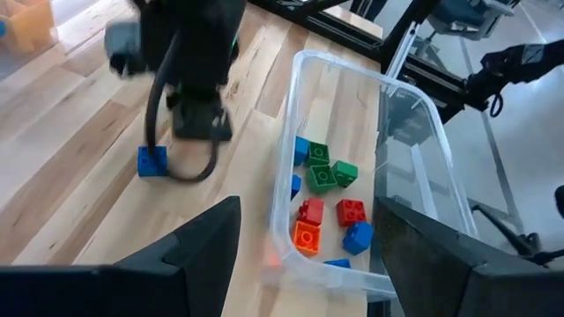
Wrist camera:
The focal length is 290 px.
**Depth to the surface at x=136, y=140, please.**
36.5cm.

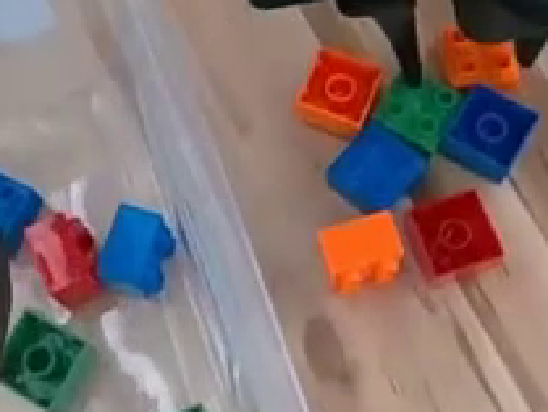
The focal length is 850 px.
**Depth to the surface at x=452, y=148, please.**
38.6cm.

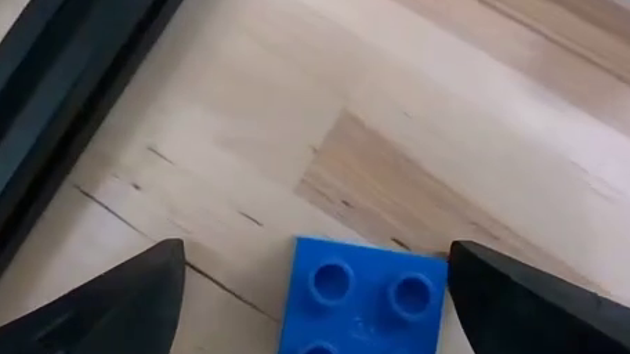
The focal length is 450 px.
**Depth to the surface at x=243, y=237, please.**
10.9cm.

